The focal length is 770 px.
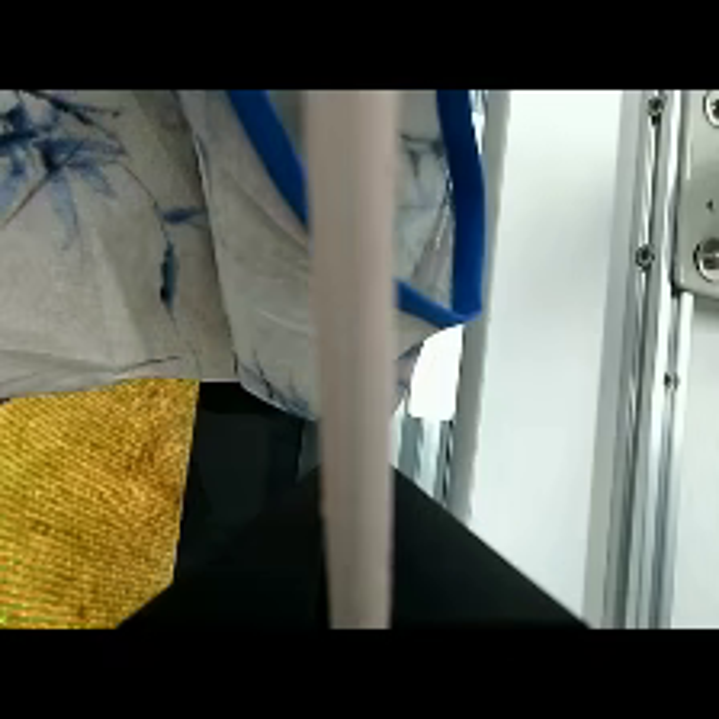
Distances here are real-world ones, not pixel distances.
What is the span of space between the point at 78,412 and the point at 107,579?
5.5 centimetres

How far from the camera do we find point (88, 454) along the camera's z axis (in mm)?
246

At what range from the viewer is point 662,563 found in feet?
1.108

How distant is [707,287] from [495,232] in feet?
0.354

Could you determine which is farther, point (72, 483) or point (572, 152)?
point (572, 152)

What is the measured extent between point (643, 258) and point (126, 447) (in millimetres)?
242

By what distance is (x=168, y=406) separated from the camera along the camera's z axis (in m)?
0.257

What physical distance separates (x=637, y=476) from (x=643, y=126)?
0.160 m

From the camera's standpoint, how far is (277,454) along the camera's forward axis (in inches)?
11.11

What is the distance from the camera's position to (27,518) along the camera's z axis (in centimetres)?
23.8

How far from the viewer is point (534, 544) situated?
1.053 ft

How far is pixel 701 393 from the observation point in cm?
35.9

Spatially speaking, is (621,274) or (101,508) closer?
(101,508)

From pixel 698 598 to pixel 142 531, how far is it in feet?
0.839

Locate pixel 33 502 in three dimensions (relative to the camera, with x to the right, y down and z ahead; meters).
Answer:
(-0.093, 0.040, 0.239)

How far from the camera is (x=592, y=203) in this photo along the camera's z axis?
1.119ft

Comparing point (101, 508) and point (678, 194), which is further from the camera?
point (678, 194)

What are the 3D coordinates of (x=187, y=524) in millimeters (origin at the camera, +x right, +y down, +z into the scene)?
(-52, 53, 270)

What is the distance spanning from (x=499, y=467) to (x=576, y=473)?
0.040 m

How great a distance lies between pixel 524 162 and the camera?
1.069ft

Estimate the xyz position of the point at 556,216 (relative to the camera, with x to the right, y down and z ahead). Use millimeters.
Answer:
(96, -67, 333)
